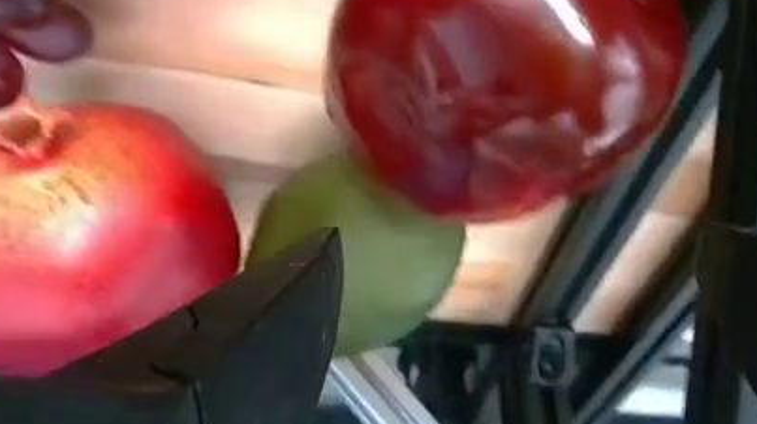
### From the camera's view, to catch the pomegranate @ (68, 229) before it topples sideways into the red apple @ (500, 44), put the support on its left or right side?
Right.

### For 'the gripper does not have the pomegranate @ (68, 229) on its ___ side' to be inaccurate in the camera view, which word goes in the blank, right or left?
Left.

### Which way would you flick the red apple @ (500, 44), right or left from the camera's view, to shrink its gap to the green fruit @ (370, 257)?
Left.

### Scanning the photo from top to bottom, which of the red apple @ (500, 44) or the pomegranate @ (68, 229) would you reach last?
The pomegranate.

